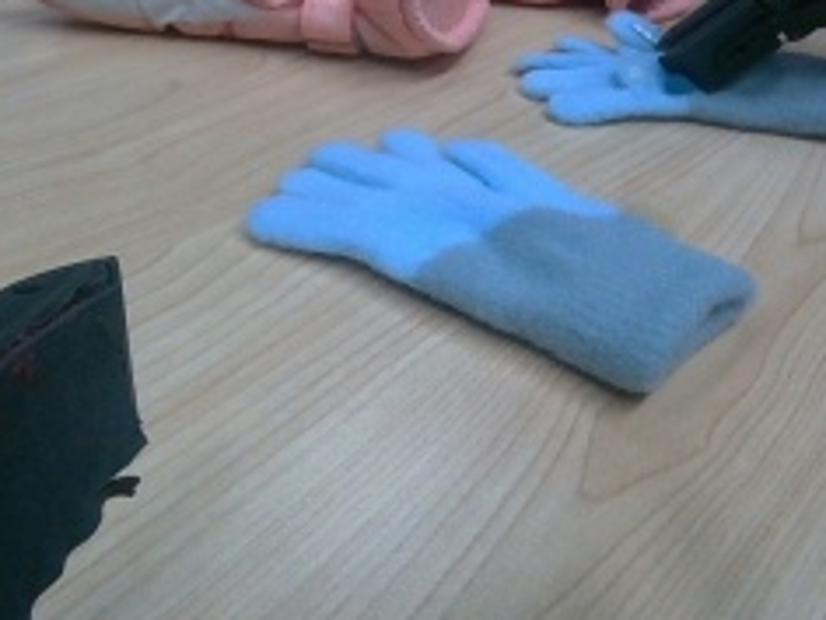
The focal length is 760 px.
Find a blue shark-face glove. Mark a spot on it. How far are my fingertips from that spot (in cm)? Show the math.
Where the fingertips would meet: pixel (492, 310), depth ~ 11.2 cm
Blue shark-face glove: pixel (523, 253), depth ~ 19.5 cm
Ahead = object depth - fingertip depth = 19.5 - 11.2 = 8.3 cm
Right of the fingertips ~ 1.6 cm
Down from the fingertips ~ -1.0 cm
Distance = sqrt(ahead**2 + right**2 + down**2) = sqrt(8.3**2 + 1.6**2 + (-1.0)**2) = 8.5 cm
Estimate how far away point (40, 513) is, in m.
0.07
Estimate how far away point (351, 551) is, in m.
0.14
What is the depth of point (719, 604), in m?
0.14
